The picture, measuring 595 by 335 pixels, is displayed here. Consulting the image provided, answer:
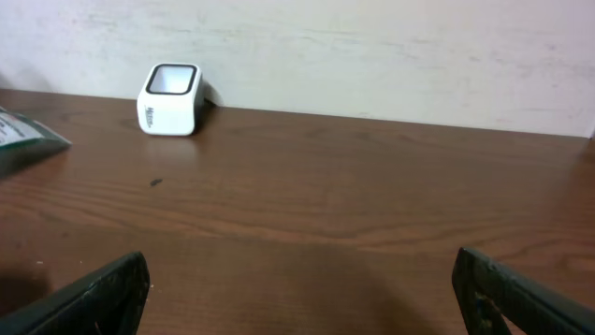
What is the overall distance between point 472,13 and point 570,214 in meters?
0.334

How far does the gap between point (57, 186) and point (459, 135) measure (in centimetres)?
63.1

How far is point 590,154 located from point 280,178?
55.2 centimetres

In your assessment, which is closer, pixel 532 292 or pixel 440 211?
pixel 532 292

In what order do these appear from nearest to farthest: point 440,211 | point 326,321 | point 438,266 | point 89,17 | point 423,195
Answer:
point 326,321
point 438,266
point 440,211
point 423,195
point 89,17

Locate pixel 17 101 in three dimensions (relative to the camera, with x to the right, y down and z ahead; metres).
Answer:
(-0.529, -0.125, 0.563)

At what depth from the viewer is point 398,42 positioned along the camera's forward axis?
1.713ft

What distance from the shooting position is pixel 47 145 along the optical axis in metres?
0.441

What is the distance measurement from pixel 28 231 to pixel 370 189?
38.5cm

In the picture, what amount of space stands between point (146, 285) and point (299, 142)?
409 millimetres

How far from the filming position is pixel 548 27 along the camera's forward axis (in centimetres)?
49.7

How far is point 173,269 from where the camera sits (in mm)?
278

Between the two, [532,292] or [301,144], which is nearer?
[532,292]

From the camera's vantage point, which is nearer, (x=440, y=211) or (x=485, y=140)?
(x=440, y=211)

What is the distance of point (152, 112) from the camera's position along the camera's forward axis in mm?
467

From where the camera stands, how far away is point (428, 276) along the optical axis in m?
0.289

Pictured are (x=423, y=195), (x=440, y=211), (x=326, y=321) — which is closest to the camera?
(x=326, y=321)

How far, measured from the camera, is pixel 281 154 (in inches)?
18.18

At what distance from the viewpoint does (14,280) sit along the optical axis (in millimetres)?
258

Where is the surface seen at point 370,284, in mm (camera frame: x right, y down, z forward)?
(67, 107, 279)

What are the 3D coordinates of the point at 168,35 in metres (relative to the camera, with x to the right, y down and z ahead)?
(-0.231, -0.238, 0.539)

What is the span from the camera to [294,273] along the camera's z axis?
11.12 inches

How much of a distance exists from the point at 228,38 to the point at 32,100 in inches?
15.76
